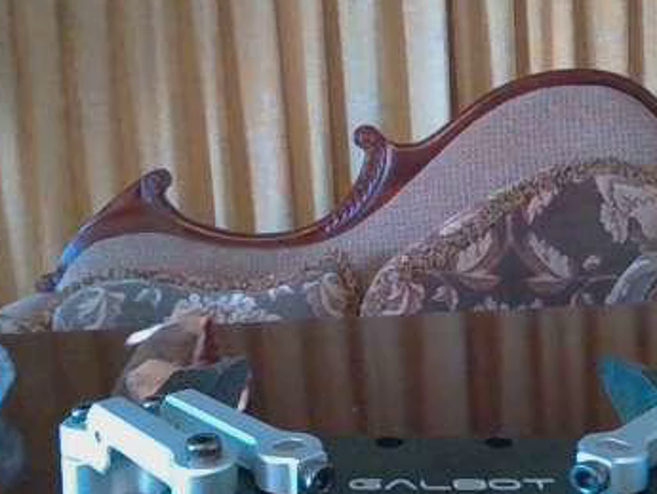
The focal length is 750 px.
Operator: Okay, point <317, 60> versus point <59, 403>: which one's closer to the camera?
Robot: Point <59, 403> sits closer.
Operator: In the actual world, point <507, 149> is how far from point <59, 403>? [feet] No need to be exact.
Robot: They're about 5 feet apart.
Operator: Point <507, 149> or point <307, 86>: which one is farther away from the camera?
Robot: Probably point <307, 86>.
Operator: How far does the camera sit from point <518, 348>? [feet] No need to be exact.
Robot: 2 feet or so.
Operator: At what distance from the camera does point <486, 147> appear? [feet] No need to be exact.
Robot: The depth is 6 feet.
Operator: Point <4, 189> is how far from the camera? [feet] No need to be exact.
Robot: Close to 9 feet.
Operator: need distance point <486, 147> to point <307, 86>
[feet] No need to be exact.
Robot: Just about 3 feet.
